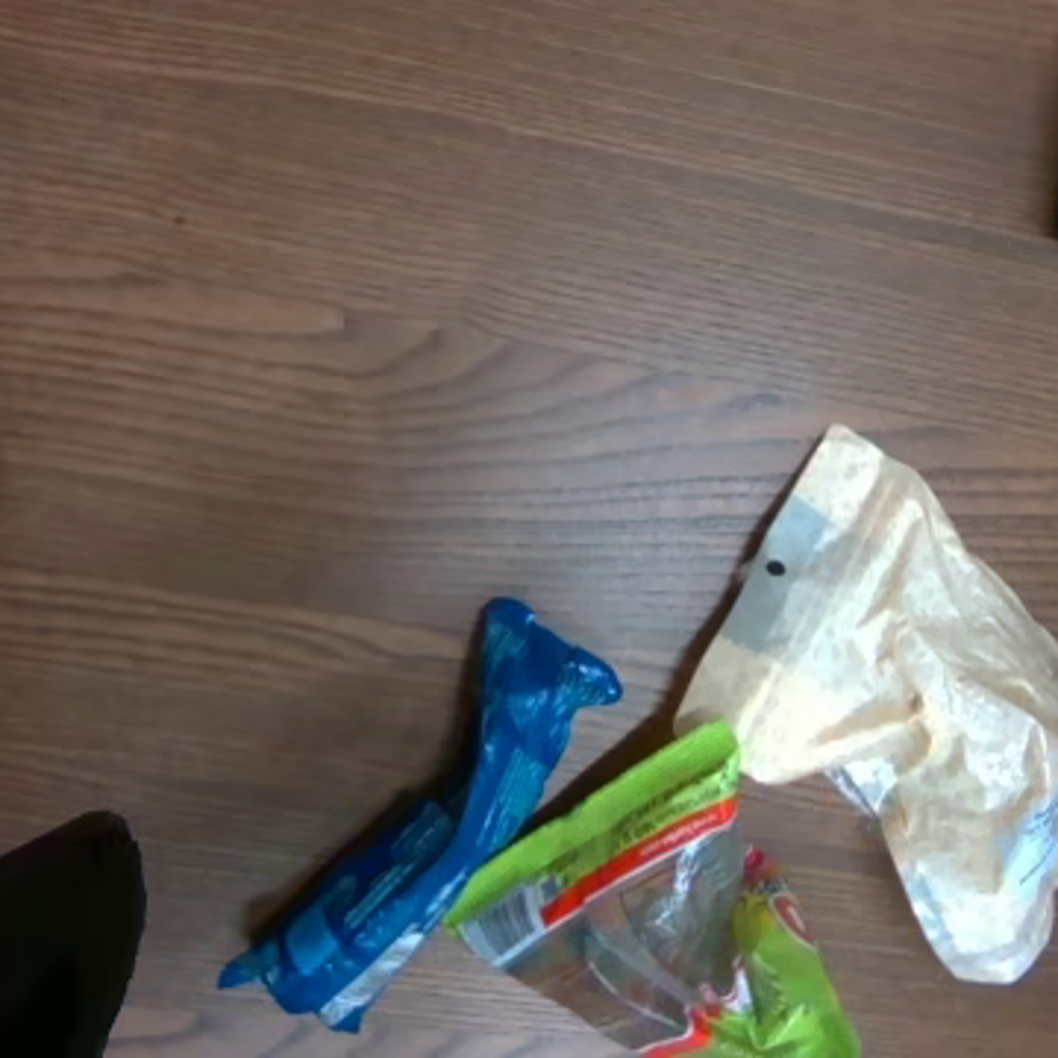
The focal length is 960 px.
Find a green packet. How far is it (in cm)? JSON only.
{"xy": [630, 909], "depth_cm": 34.4}
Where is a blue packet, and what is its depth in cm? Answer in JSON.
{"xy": [342, 944], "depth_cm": 34.4}
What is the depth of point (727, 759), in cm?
35.5
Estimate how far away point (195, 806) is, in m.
0.374
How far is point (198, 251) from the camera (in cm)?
38.1
